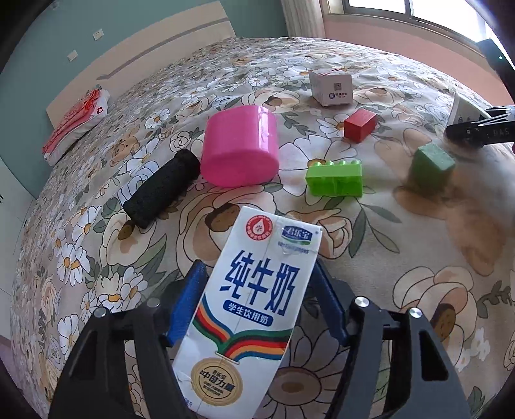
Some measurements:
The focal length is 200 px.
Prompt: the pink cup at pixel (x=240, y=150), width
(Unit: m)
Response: 0.061 m

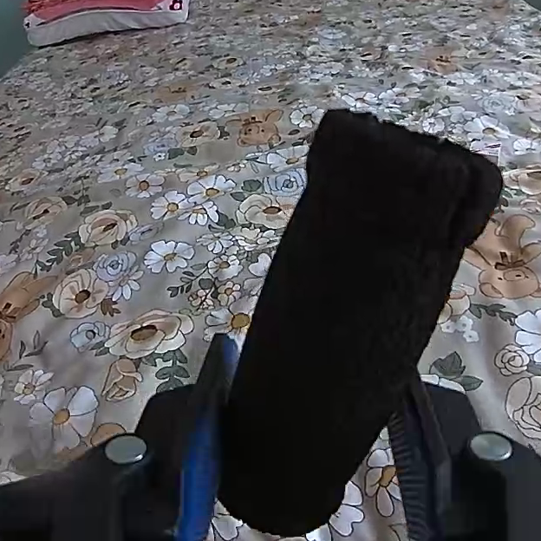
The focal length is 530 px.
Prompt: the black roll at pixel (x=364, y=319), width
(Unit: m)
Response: 0.029 m

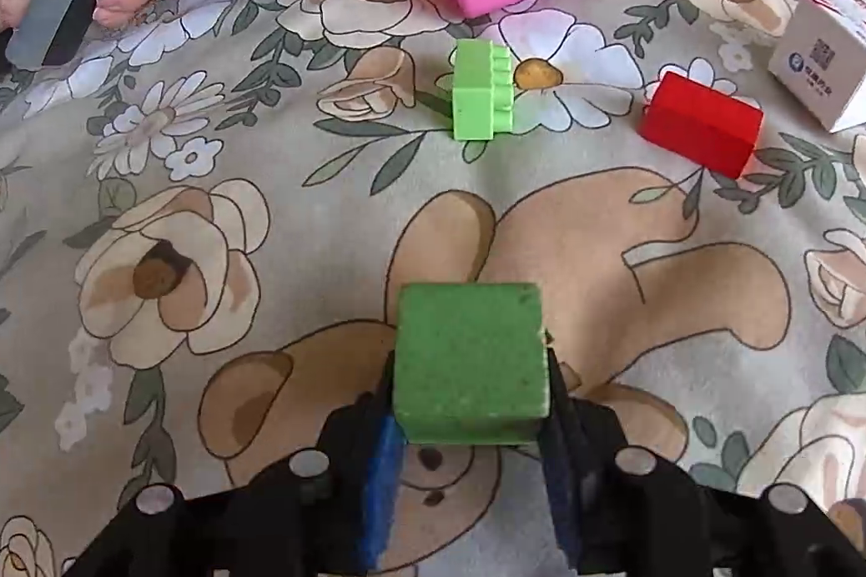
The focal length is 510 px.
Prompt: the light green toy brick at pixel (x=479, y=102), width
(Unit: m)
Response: 0.023 m

